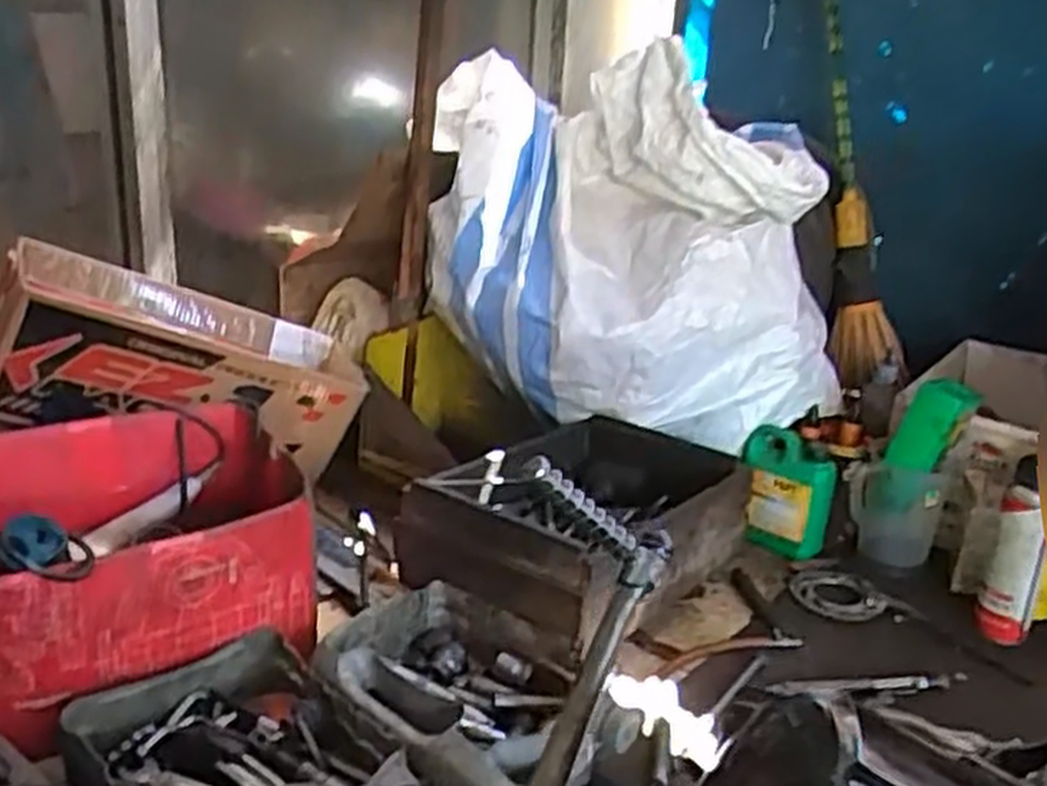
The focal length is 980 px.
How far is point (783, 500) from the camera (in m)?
1.376
